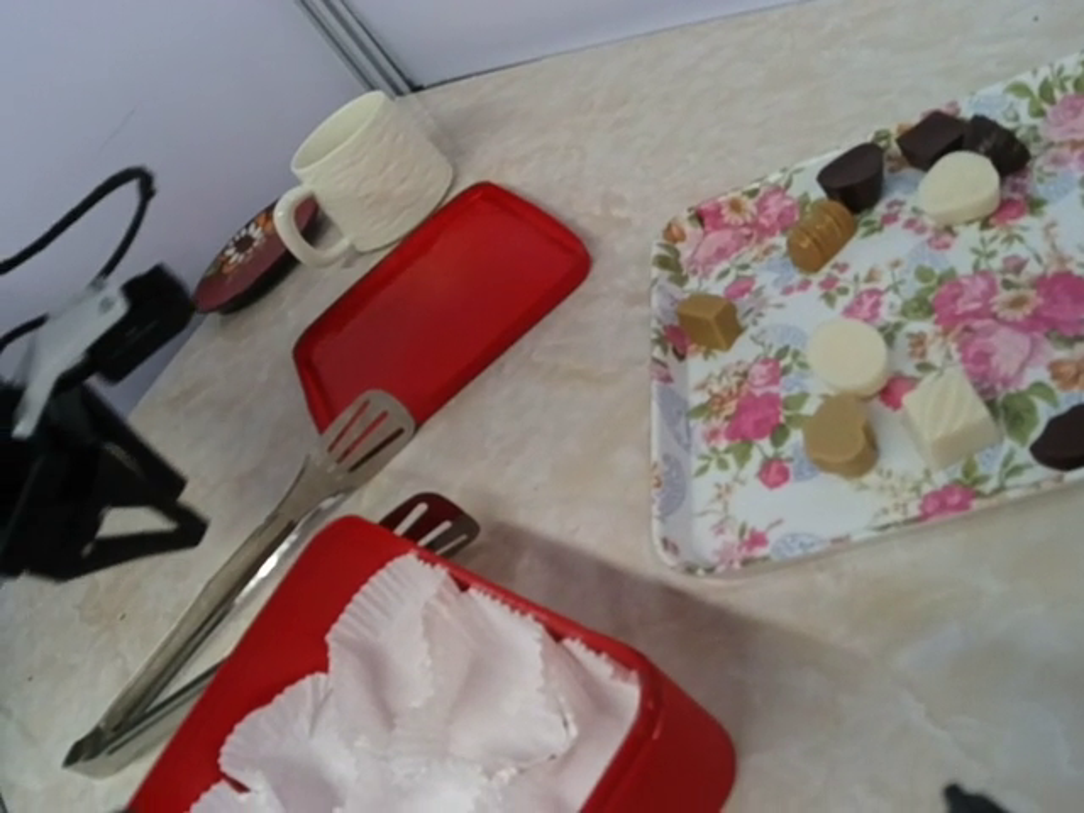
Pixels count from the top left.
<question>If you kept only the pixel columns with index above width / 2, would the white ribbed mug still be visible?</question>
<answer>No.</answer>
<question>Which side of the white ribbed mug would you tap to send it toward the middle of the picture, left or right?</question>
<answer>Left.</answer>
